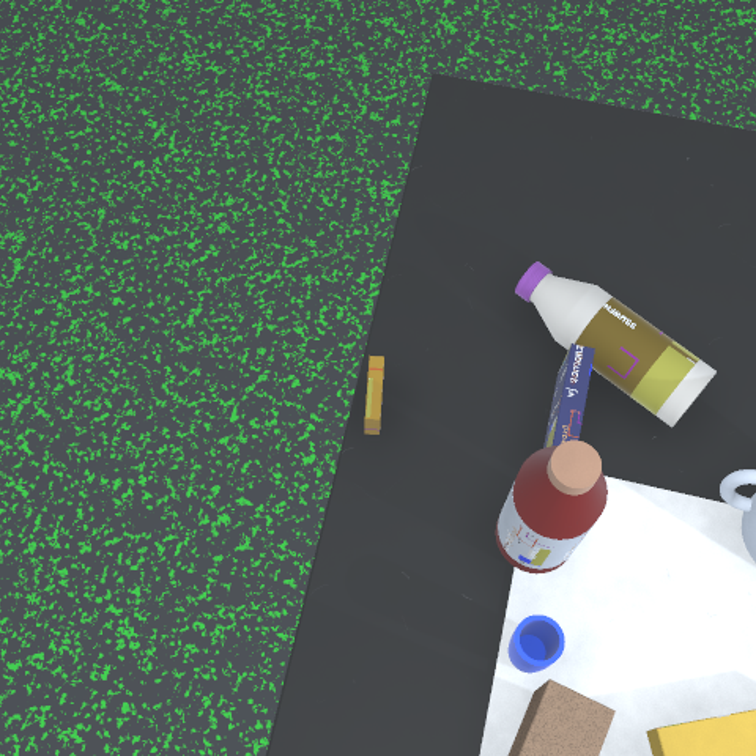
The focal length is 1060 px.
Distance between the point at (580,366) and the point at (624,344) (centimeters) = 5
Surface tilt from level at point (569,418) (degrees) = 0
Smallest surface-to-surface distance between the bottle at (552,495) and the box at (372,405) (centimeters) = 11
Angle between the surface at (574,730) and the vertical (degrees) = 90
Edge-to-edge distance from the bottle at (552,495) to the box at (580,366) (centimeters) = 1
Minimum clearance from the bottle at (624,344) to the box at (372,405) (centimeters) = 12
